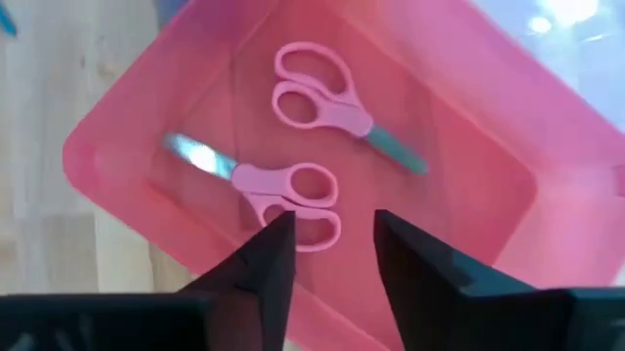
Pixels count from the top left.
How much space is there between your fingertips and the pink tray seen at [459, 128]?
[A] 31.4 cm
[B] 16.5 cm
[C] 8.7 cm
[B]
